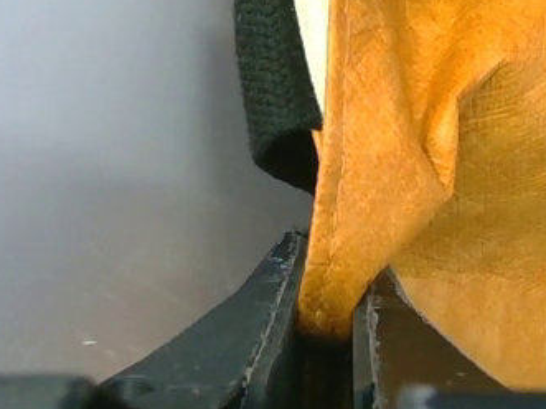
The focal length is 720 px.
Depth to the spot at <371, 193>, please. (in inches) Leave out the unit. 4.3
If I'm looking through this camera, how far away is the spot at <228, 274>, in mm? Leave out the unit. 185
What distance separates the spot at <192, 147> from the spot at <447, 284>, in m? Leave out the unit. 0.068
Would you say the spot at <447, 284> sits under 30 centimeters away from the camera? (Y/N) Y
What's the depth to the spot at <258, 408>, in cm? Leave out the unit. 6.9
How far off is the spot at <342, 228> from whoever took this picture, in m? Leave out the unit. 0.108
